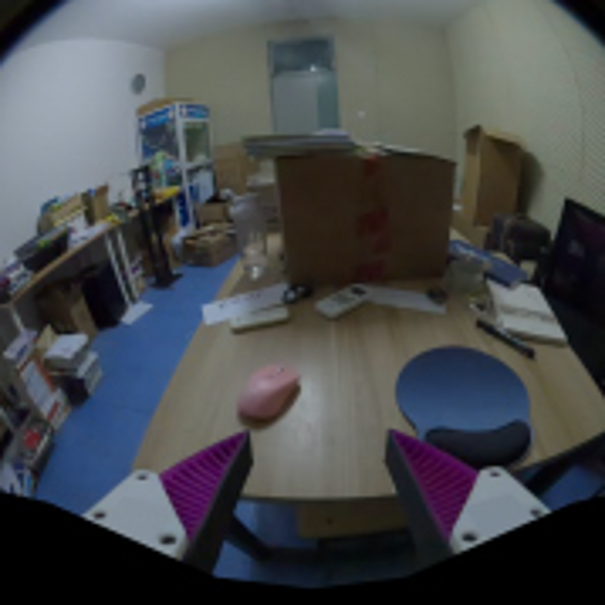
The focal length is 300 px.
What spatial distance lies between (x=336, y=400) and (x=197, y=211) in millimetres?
3327

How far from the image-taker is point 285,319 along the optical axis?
0.594 meters

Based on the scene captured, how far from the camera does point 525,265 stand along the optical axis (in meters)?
1.541

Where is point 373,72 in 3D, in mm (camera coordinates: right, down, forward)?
(877, -3004, 2850)

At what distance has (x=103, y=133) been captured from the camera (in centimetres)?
213.2

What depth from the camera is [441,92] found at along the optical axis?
283.5 centimetres

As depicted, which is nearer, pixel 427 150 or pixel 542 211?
pixel 542 211

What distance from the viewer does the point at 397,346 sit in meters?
0.503

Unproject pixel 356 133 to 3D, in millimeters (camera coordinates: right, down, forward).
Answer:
(671, -2181, 3307)

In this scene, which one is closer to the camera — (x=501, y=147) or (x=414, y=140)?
(x=501, y=147)

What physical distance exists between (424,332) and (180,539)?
0.542 m

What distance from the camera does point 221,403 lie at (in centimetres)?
42.2

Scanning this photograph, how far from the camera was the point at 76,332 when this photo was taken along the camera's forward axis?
1703 millimetres

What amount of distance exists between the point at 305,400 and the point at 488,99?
11.056 feet

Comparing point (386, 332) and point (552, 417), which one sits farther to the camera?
point (386, 332)

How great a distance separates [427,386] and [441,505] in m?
0.369

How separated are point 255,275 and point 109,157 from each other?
2.908 meters

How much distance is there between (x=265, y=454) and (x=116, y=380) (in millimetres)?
1595

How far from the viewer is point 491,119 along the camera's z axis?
6.777 feet

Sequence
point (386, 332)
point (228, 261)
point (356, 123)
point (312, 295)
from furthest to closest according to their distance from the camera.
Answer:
point (356, 123), point (228, 261), point (312, 295), point (386, 332)

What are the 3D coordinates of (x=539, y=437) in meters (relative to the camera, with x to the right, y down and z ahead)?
(0.341, 0.189, 0.284)

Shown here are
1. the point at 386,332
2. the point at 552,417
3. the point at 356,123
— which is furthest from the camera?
the point at 356,123

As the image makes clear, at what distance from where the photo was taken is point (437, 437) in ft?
1.023
